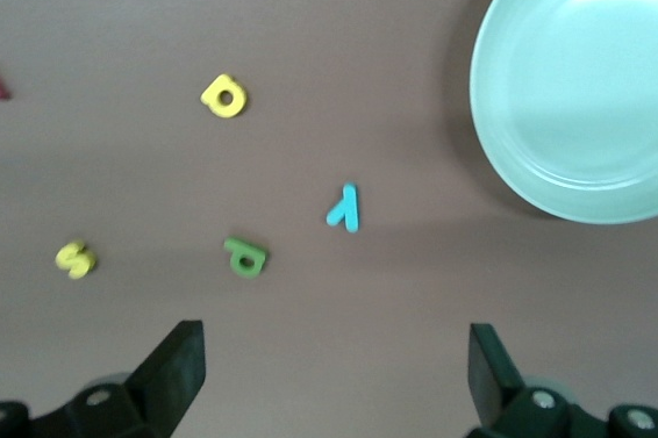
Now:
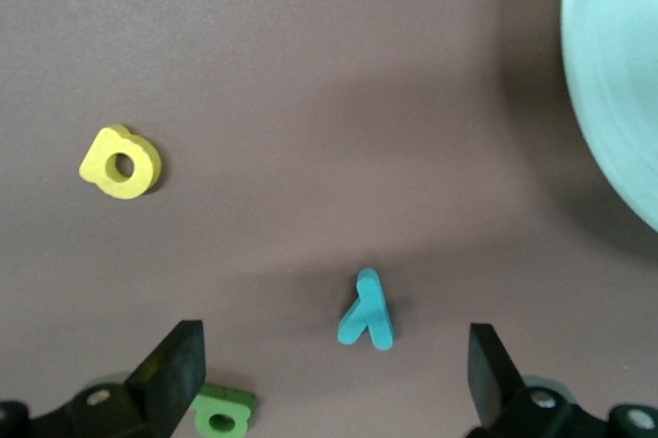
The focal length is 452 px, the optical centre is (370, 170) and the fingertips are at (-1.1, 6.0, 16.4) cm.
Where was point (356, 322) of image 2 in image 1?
[339, 213]
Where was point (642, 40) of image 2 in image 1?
[513, 90]
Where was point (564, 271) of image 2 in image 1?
[461, 204]
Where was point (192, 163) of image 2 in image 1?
[264, 103]
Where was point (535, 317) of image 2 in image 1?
[441, 230]
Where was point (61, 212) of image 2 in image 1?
[182, 118]
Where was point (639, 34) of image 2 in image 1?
[512, 88]
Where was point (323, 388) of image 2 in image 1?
[311, 252]
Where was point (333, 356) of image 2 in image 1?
[321, 231]
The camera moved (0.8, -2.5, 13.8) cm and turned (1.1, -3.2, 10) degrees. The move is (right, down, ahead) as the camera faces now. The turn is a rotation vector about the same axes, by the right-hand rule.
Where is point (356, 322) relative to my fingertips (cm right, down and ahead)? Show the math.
Same point in image 1: (339, 213)
Lens distortion: small
With the camera's turn undone = (339, 213) rotated by (-1.1, 3.2, -10) degrees = (373, 224)
Disparity in y = 224 - 322 = -98 px
Pixels from centre = 224 - 170 = 54 px
Depth = (focal length * move down - pixels from centre * move ahead) / disparity = (452 * (-2.5) - 54 * 13.8) / (-98) = (-1130 - 745.2) / (-98) = -1875.2 / (-98) = 19.1 cm
Right of the camera = (x - centre x) * depth / focal length = (356 - 370) * 19.1 / 452 = -0.6 cm
Down from the camera = (y - centre y) * depth / focal length = (322 - 170) * 19.1 / 452 = 6.4 cm
From the fingertips = (right, down, depth) - fingertips = (-0.6, 6.4, 19.1) - (-1.1, 6.0, 16.4) = (0.5, 0.4, 2.7) cm
Between the fingers? no
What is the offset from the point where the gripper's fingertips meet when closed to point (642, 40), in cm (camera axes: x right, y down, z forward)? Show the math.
Same point in image 1: (513, 90)
Lens distortion: small
With the camera's turn undone = (513, 90) rotated by (-1.1, 3.2, -10) degrees = (525, 71)
Disparity in x = 525 - 642 = -117 px
Pixels from centre = 525 - 370 = 155 px
Depth = (focal length * move right - pixels from centre * move ahead) / disparity = (452 * 0.8 - 155 * 13.8) / (-117) = (361.6 - 2139) / (-117) = -1777.4 / (-117) = 15.2 cm
Right of the camera ≈ 9.3 cm
Down from the camera ≈ -4.4 cm
From the fingertips = (right, down, depth) - fingertips = (9.3, -4.4, 15.2) - (-1.1, 6.0, 16.4) = (10.4, -10.4, -1.2) cm
Between the fingers? no
